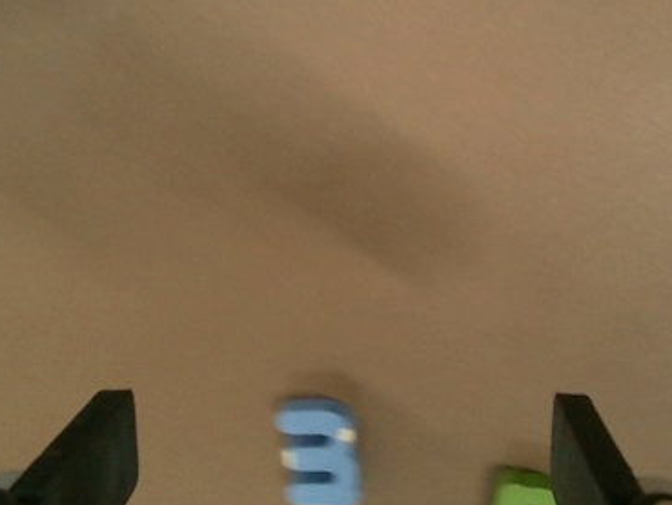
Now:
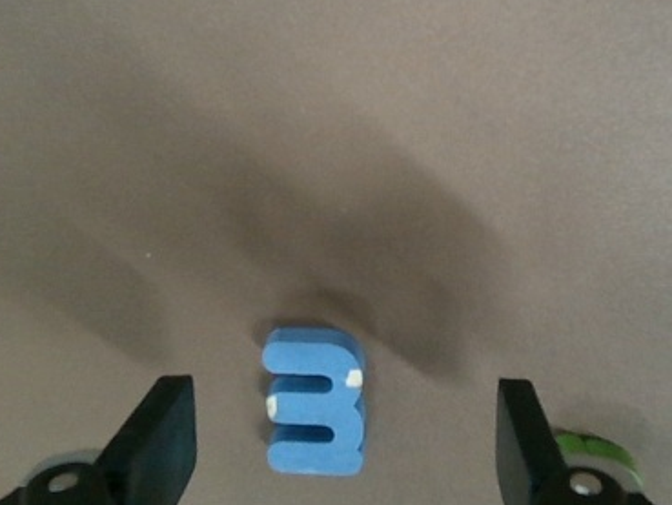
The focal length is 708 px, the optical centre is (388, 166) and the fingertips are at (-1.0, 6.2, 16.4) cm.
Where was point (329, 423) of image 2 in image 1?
[332, 469]
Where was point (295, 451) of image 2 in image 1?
[307, 491]
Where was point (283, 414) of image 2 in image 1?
[294, 464]
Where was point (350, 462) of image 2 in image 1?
[352, 497]
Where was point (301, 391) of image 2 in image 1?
[308, 446]
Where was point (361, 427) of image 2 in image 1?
[359, 471]
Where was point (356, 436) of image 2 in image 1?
[354, 478]
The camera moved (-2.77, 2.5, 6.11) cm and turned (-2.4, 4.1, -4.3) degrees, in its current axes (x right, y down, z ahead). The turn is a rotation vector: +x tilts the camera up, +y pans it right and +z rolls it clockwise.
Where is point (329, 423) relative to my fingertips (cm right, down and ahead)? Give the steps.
Match in image 1: (332, 469)
Lens distortion: small
Without the rotation = (332, 469) rotated by (2.4, -4.1, 4.3) degrees = (261, 430)
Shift in x = 261 - 329 = -68 px
Pixels from centre = 261 - 388 = -127 px
Depth = (focal length * move right - pixels from centre * move ahead) / shift = (708 * (-2.77) - (-127) * 6.11) / (-68) = (-1961.16 - (-775.97)) / (-68) = -1185.19 / (-68) = 17.4 cm
Right of the camera = (x - centre x) * depth / focal length = (329 - 388) * 17.4 / 708 = -1.4 cm
Down from the camera = (y - centre y) * depth / focal length = (423 - 166) * 17.4 / 708 = 6.3 cm
From the fingertips = (right, down, depth) - fingertips = (-1.4, 6.3, 17.4) - (-1.0, 6.2, 16.4) = (-0.4, 0.1, 1.0) cm
Between the fingers? maybe
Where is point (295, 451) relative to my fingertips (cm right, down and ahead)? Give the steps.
Match in image 1: (307, 491)
Lens distortion: small
Without the rotation = (307, 491) rotated by (2.4, -4.1, 4.3) degrees = (234, 451)
Shift in x = 234 - 295 = -61 px
Pixels from centre = 234 - 388 = -154 px
Depth = (focal length * move right - pixels from centre * move ahead) / shift = (708 * (-2.77) - (-154) * 6.11) / (-61) = (-1961.16 - (-940.94)) / (-61) = -1020.22 / (-61) = 16.7 cm
Right of the camera = (x - centre x) * depth / focal length = (295 - 388) * 16.7 / 708 = -2.2 cm
Down from the camera = (y - centre y) * depth / focal length = (451 - 166) * 16.7 / 708 = 6.7 cm
From the fingertips = (right, down, depth) - fingertips = (-2.2, 6.7, 16.7) - (-1.0, 6.2, 16.4) = (-1.2, 0.5, 0.3) cm
Between the fingers? yes
